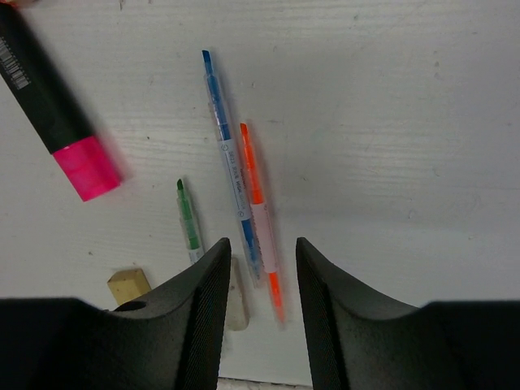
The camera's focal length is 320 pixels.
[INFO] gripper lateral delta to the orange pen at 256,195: Left: 0.5 centimeters.
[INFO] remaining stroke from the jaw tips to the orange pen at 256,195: 3.9 centimeters.
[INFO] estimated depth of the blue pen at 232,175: 18.4 centimeters.
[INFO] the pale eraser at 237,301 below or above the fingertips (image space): Below.
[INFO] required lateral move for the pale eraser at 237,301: Left.
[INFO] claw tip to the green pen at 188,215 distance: 6.6 centimeters.
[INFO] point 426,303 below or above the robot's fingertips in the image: Below.
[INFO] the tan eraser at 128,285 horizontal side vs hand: Left.
